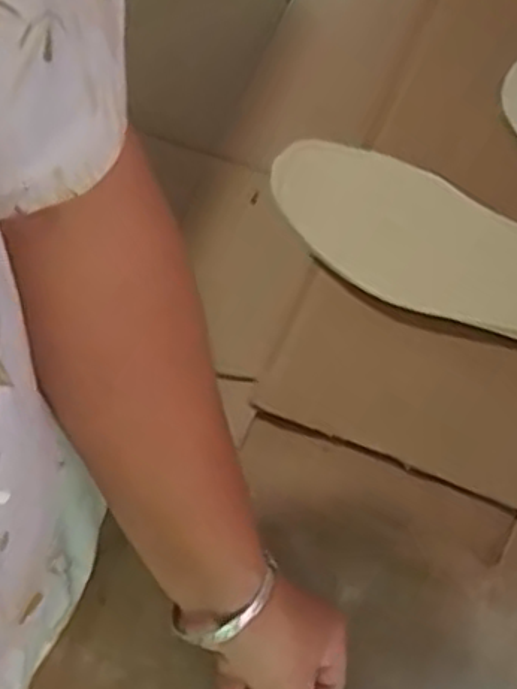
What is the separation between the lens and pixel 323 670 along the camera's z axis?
0.472 metres

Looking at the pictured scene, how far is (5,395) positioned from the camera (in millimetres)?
273

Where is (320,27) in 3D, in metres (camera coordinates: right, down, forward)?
(0.127, -0.603, 1.853)

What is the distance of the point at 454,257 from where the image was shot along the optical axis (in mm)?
611

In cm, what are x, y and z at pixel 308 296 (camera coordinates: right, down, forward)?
(3.6, -3.0, 63.0)

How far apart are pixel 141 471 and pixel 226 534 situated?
4.9cm

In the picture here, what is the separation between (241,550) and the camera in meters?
0.410

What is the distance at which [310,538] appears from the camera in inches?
21.85

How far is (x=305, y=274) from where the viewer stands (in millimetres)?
628

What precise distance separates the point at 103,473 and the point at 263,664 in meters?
0.129

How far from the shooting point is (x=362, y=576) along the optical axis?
53.8 centimetres

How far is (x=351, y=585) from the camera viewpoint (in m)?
0.536

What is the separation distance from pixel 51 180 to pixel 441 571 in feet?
1.100

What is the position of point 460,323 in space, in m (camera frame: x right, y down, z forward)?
(0.138, -0.012, 0.599)

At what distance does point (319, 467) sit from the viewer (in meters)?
0.569

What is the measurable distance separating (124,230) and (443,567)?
0.293 metres

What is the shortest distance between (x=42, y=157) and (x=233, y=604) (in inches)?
8.49
